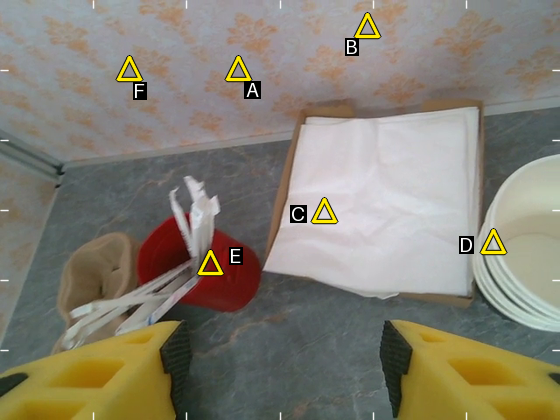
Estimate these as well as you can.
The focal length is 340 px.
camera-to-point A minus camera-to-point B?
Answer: 7.5 cm
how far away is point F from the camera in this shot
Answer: 44.3 cm
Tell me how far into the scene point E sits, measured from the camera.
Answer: 33.8 cm
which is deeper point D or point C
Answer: point C
